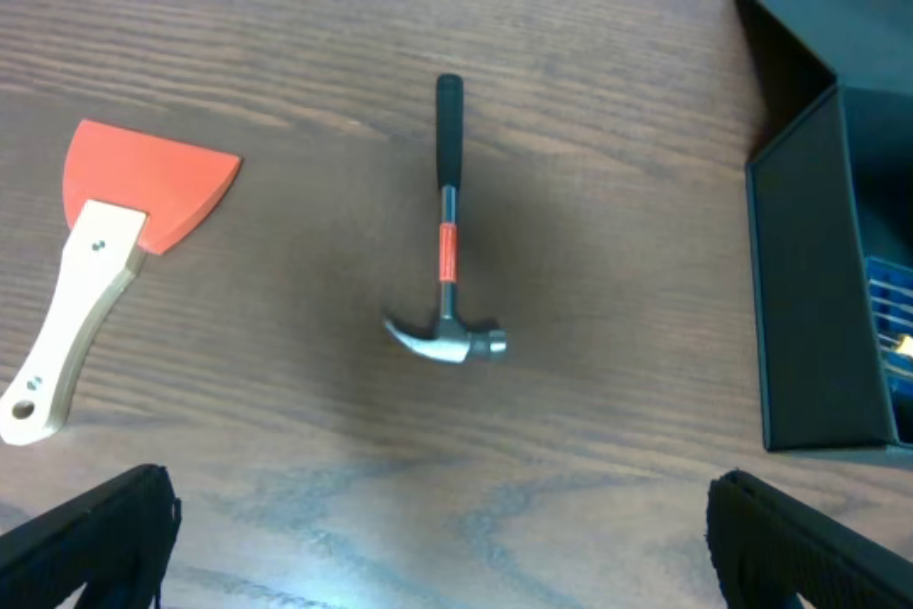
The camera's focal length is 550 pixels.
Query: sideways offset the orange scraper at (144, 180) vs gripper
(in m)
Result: 0.170m to the left.
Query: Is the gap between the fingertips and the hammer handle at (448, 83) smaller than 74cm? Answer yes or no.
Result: Yes.
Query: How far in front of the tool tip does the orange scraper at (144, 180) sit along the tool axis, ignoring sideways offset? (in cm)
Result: 23.8cm.
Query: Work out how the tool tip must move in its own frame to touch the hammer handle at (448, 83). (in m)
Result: 0.003m to the right; 0.045m up; 0.301m forward.
